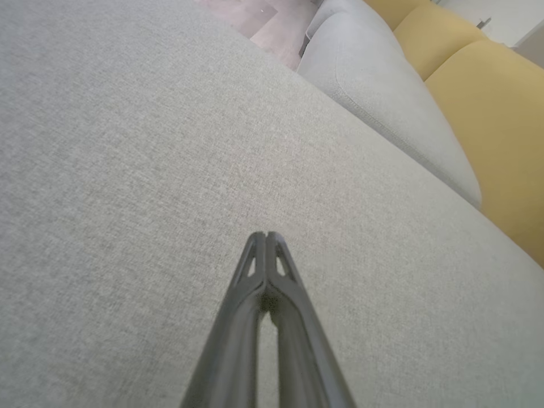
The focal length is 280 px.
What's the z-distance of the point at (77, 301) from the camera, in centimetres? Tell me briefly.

Approximately 11.5 cm.

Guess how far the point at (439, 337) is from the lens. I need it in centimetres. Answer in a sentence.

That's 21.8 cm.

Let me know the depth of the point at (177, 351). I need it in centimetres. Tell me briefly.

Roughly 12.5 cm from the viewpoint.

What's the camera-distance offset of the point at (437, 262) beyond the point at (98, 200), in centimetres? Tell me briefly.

13.5 cm more distance.

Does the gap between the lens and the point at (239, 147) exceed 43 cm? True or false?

false

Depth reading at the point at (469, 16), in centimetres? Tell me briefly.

Looks like 214.2 cm.

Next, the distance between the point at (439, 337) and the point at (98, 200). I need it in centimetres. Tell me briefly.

About 26.2 cm apart.

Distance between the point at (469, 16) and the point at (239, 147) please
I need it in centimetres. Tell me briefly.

approx 284.4 cm

